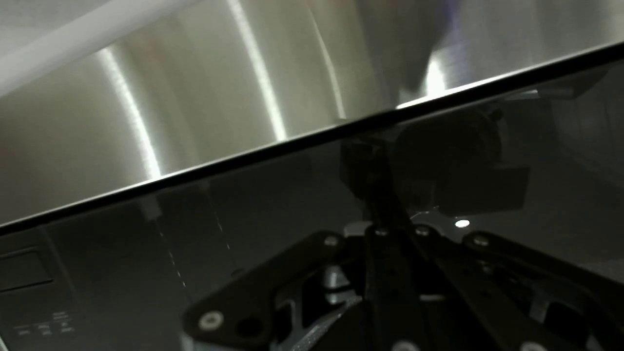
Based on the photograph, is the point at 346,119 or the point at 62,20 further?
the point at 62,20

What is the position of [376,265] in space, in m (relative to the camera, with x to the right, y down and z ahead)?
(0.017, 0.025, 0.099)

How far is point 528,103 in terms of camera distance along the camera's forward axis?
15.4 cm

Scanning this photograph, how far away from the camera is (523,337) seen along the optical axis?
0.234 ft

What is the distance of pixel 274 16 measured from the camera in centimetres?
15.6

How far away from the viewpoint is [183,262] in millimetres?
224

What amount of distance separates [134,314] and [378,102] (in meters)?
0.217

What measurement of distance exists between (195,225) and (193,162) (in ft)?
0.146

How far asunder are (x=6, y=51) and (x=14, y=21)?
0.022m

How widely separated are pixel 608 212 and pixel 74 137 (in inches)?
10.77

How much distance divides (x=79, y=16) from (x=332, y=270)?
0.692 ft

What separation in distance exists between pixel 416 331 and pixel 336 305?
5.2 centimetres

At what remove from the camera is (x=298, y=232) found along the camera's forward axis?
0.651 feet

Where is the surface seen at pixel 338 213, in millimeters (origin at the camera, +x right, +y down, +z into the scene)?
(13, 20, 190)

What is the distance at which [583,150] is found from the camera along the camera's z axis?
0.154 m

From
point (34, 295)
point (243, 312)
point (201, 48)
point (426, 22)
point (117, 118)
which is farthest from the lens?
point (34, 295)

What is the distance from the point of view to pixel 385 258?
0.103 m

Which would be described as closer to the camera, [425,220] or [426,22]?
[426,22]

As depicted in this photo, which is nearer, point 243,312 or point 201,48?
point 243,312

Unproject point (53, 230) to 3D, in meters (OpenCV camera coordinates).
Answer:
(-0.177, 0.037, 0.244)

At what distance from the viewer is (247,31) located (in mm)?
161

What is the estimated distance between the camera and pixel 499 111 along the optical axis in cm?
15.8

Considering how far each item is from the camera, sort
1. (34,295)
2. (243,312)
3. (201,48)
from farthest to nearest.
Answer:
(34,295) → (201,48) → (243,312)
